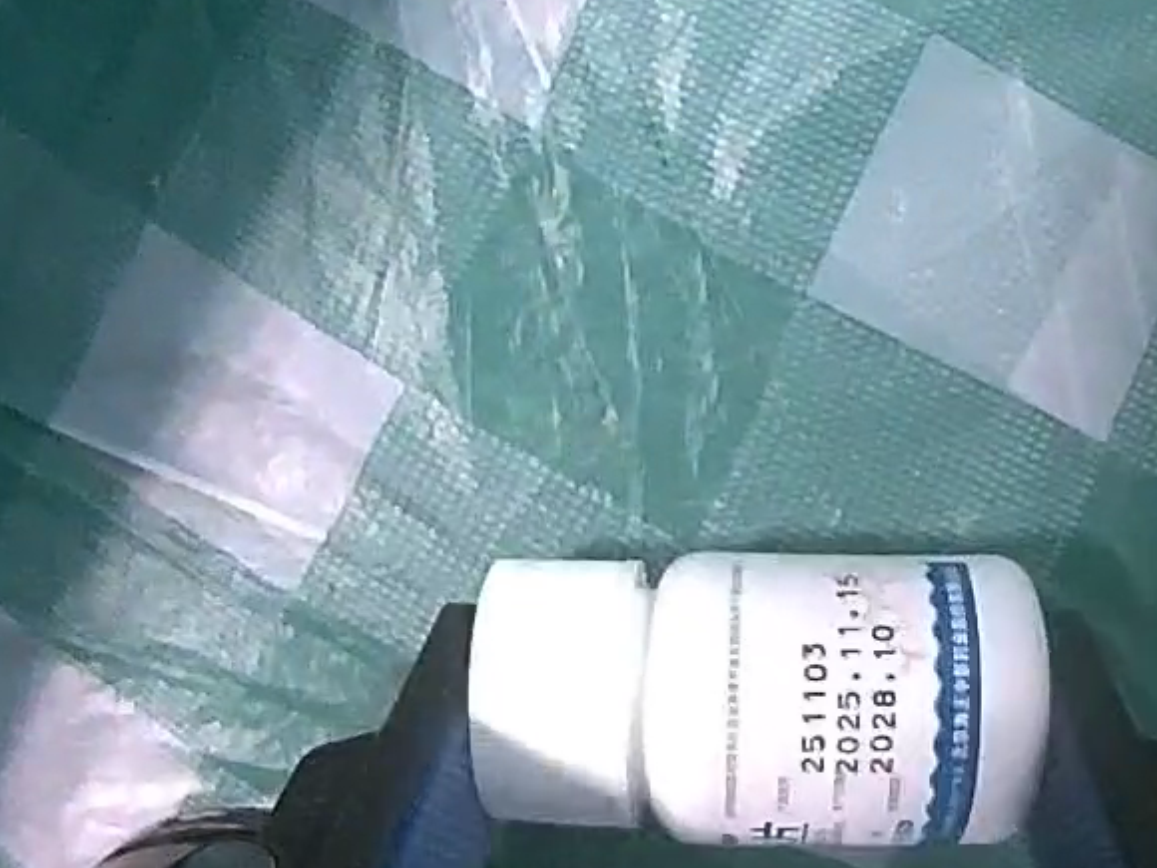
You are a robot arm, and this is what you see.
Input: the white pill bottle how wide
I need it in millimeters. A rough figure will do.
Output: Around 26 millimeters
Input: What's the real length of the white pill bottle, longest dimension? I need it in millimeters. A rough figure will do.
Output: Around 50 millimeters
